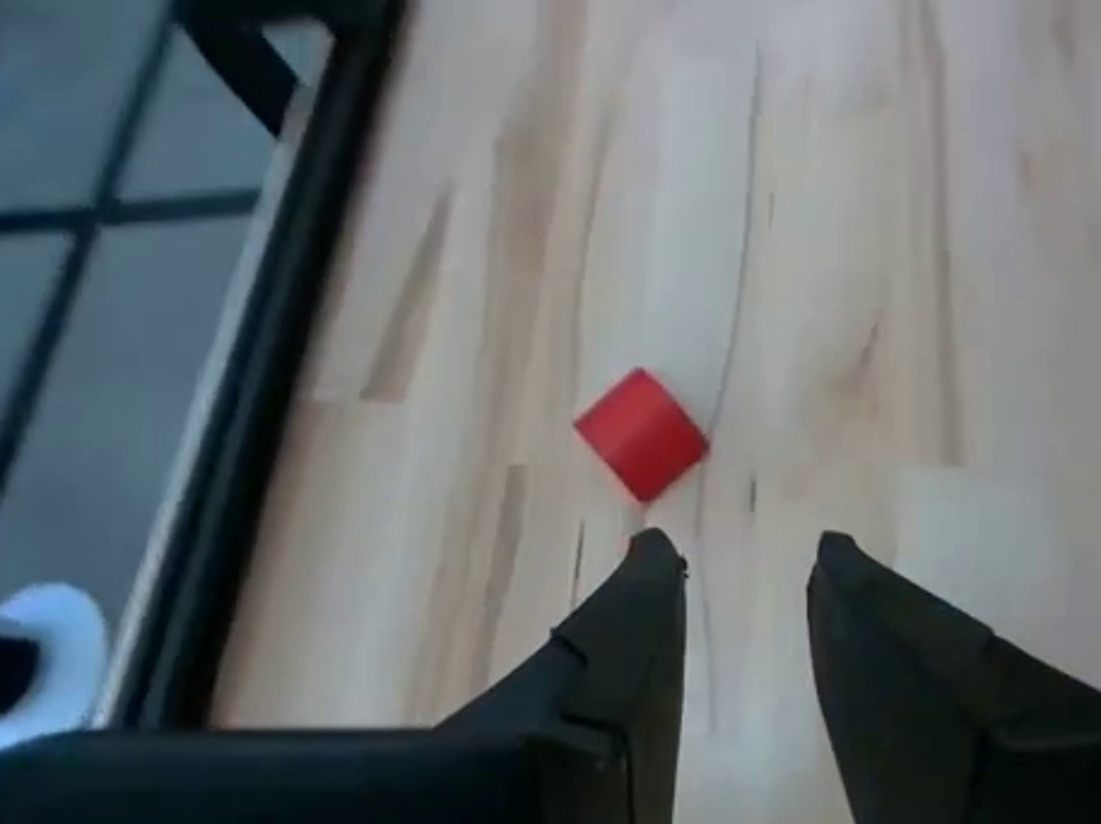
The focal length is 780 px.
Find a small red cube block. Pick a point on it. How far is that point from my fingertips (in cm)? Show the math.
Where the fingertips would meet: at (741, 578), depth ~ 11.0 cm
Small red cube block: at (639, 430), depth ~ 23.6 cm
Forward = object depth - fingertip depth = 23.6 - 11.0 = 12.6 cm
Right of the fingertips ~ -1.9 cm
Down from the fingertips ~ -2.2 cm
Total distance = sqrt(forward**2 + right**2 + down**2) = sqrt(12.6**2 + (-1.9)**2 + (-2.2)**2) = 12.9 cm
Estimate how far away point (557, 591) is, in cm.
24.2
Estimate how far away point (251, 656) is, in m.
0.256
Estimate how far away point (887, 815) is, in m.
0.077
